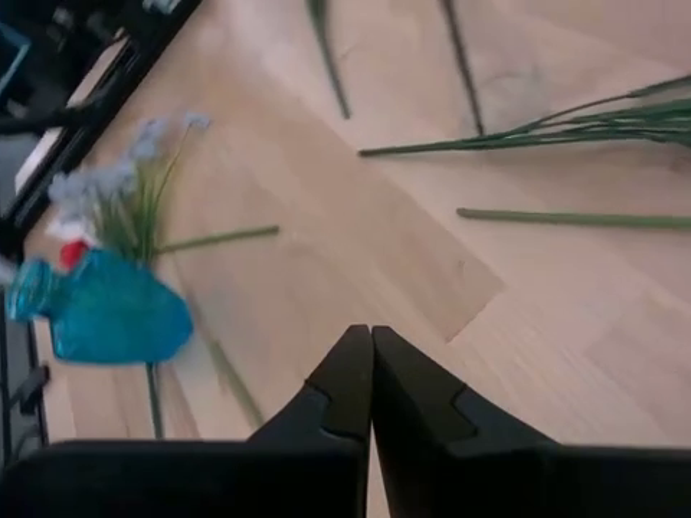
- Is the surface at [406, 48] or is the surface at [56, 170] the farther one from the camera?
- The surface at [56, 170]
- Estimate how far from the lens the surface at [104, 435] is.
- 16 inches
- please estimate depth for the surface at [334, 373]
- 3 inches
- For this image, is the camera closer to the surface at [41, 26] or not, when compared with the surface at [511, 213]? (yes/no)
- No
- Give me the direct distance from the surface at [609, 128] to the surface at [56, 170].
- 26 inches
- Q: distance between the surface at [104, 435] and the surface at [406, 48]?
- 17 inches
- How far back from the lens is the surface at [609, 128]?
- 10 inches
